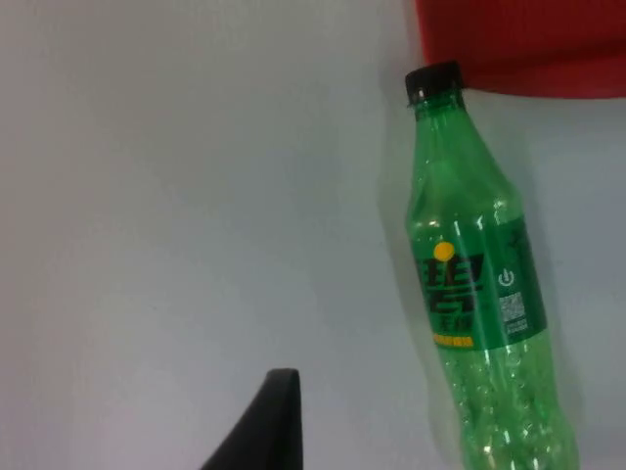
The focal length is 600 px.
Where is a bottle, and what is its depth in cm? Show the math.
Location: (466, 229)
Endpoints: (421, 286), (532, 261)
Size in the image = sqrt((532 - 421)^2 + (286 - 261)^2) = 114 px
True size: about 5.7 cm
Depth = focal length * true size / size in the image = 600 * 5.7 / 114 = 30.0 cm
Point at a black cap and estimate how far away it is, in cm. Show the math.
Location: (431, 80)
Endpoints: (407, 89), (460, 71)
Size in the image = sqrt((460 - 407)^2 + (89 - 71)^2) = 56 px
True size: about 2.8 cm
Depth = focal length * true size / size in the image = 600 * 2.8 / 56 = 30.0 cm
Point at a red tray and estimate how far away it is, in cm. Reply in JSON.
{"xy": [531, 48], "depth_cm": 34.3}
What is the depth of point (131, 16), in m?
0.347
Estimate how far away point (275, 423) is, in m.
0.091
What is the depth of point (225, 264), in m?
0.359
